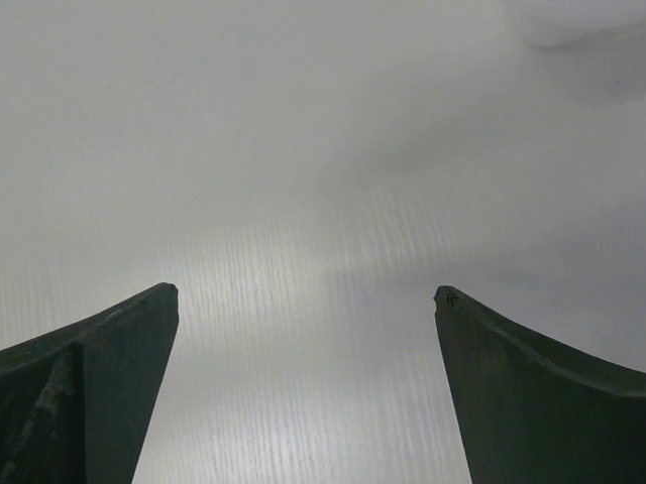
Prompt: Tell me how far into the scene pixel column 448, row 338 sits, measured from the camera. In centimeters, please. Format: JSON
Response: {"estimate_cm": 13.4}

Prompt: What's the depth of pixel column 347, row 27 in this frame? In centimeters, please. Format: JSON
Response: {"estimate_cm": 26.1}

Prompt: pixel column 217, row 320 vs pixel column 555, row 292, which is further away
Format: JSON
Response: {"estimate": "pixel column 217, row 320"}

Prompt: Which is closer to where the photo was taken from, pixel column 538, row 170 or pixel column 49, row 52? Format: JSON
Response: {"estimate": "pixel column 538, row 170"}

